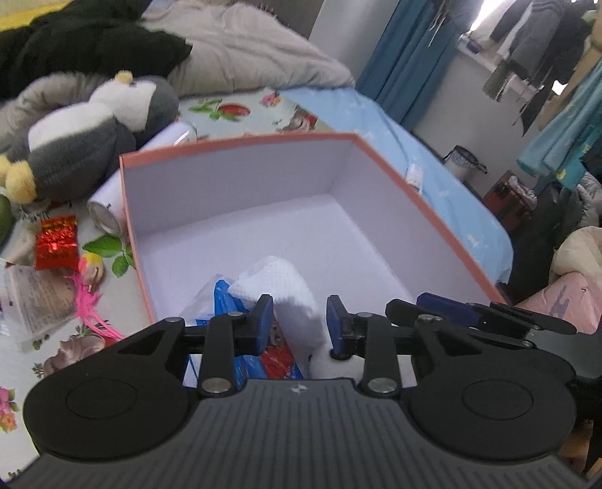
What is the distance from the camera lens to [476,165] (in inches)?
68.74

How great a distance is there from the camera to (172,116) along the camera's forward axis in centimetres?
38.6

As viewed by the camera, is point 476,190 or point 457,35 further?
point 476,190

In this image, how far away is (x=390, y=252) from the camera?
37.9 centimetres

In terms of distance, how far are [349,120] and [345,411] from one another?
724mm

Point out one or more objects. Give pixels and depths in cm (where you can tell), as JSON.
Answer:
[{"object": "pink feather toy", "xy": [88, 297], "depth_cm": 24.0}, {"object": "red packet", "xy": [57, 241]}, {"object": "orange-rimmed box", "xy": [241, 145], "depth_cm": 29.5}, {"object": "blue packet", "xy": [222, 301], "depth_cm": 23.6}, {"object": "white waffle cloth", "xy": [280, 286]}, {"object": "white can", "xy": [113, 207], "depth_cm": 26.4}]

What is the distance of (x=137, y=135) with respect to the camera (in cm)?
34.4

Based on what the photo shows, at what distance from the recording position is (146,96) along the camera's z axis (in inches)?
13.11

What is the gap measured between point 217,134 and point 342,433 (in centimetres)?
51.5

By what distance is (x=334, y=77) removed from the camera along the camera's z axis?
0.800 m

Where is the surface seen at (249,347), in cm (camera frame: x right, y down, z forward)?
(-1.8, 3.9, 9.5)

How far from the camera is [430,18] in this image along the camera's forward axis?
1.471 metres

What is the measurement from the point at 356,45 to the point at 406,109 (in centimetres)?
65.9

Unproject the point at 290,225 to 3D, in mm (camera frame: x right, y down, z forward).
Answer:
(-14, -17, 387)

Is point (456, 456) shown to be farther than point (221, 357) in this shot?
No

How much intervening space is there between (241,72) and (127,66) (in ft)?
0.929

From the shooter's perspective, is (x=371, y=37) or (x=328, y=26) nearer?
(x=328, y=26)

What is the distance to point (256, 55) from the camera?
2.117 feet
